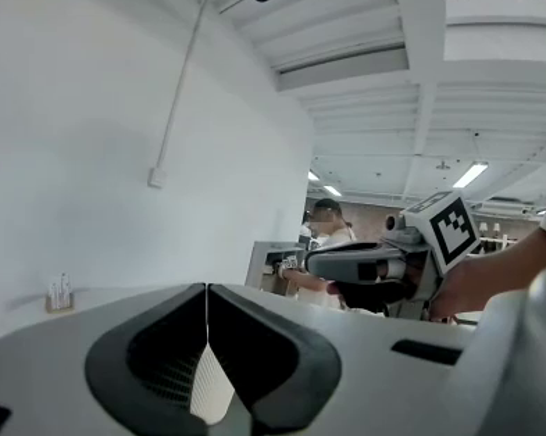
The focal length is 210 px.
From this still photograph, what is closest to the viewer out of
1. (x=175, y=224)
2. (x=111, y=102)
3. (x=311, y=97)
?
(x=111, y=102)

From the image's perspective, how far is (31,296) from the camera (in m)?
0.48

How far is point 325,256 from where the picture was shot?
240 mm

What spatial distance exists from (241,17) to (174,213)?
1.43m

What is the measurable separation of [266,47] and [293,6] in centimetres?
47.4

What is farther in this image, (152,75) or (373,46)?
(373,46)

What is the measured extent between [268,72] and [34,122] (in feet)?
5.74

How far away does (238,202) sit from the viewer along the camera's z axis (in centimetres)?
150.2

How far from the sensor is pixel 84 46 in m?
0.44

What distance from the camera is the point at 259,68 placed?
146.8 cm

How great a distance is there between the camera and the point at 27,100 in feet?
1.09

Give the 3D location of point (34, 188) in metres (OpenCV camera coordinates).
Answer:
(-0.845, -0.071, 0.441)

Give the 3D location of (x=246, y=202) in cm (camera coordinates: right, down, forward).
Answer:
(-19.5, -11.9, 158.5)

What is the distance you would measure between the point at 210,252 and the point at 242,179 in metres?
0.56

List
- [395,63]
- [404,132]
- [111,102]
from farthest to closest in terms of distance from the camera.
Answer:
[404,132] > [395,63] > [111,102]

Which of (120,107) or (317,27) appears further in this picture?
(317,27)

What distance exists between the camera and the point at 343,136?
2.94 metres

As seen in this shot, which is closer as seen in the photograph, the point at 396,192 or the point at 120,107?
the point at 120,107

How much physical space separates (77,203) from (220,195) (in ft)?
2.78

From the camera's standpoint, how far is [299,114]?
2.18 m

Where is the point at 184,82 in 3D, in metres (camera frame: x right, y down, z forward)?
(-0.452, -0.738, 0.915)

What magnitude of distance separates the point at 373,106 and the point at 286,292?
85.92 inches

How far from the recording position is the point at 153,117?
0.82 metres
